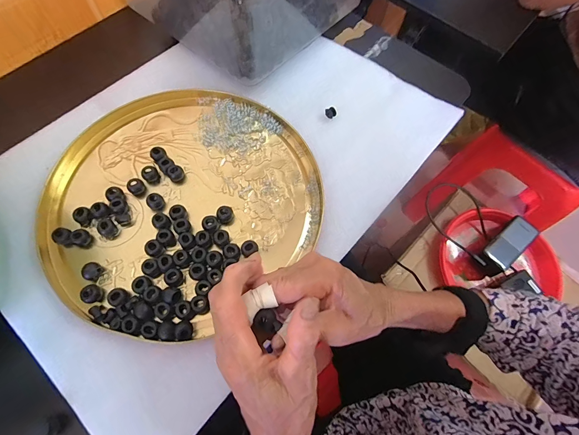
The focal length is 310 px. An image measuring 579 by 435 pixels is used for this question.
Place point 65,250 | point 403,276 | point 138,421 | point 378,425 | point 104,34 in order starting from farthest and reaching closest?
point 403,276 > point 104,34 > point 378,425 > point 65,250 > point 138,421

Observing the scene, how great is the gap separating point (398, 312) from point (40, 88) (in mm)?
584

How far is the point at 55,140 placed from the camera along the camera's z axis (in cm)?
38.8

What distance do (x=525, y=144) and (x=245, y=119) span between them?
739mm

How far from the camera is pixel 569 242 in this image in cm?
152.8

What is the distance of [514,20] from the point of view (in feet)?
2.12

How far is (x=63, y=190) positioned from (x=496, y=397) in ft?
2.51

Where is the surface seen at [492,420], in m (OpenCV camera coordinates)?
(0.189, 0.189, 0.290)

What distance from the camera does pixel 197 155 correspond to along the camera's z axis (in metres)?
0.37

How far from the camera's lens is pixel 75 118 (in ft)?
1.31

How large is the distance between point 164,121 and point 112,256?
17.6 centimetres

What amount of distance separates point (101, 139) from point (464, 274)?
2.153ft

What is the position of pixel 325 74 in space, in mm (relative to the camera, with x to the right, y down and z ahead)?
(50, -199, 432)

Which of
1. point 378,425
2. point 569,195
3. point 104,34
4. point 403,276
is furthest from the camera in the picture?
point 569,195

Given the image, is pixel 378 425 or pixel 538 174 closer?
pixel 378 425

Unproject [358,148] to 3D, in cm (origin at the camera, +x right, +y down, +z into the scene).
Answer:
(8.8, -8.7, 39.6)

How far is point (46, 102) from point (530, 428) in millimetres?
715

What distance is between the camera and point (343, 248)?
33.8 cm

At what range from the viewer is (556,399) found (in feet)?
0.98

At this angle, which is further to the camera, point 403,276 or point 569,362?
point 403,276

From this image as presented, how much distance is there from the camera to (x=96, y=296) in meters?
0.30

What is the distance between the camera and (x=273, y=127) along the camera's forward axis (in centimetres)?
39.0

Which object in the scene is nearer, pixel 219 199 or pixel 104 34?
pixel 219 199
